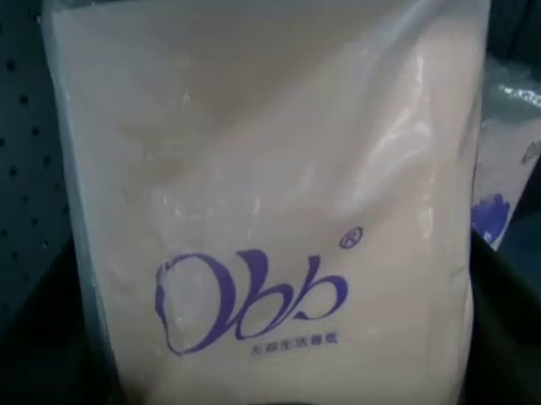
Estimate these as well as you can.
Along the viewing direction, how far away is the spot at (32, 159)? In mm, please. About 358 mm.
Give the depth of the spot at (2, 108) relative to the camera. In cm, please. About 32.5 cm.
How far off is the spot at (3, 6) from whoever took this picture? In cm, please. About 29.4 cm.
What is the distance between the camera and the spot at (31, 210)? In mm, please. About 379 mm.
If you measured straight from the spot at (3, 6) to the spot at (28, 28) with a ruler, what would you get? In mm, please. About 19 mm.
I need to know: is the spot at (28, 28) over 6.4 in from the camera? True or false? True.
